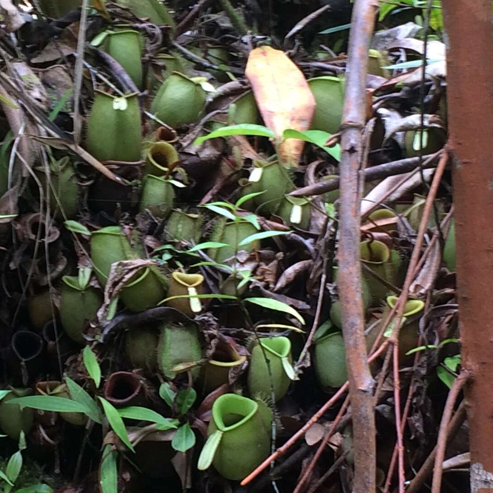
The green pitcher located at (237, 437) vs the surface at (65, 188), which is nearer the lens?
green pitcher located at (237, 437)
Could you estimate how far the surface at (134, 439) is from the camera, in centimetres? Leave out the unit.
72.9
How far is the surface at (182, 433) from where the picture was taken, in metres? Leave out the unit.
0.719
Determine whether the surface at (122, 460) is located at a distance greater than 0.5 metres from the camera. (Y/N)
Y.
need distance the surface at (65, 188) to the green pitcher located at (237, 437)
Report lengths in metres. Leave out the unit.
0.301
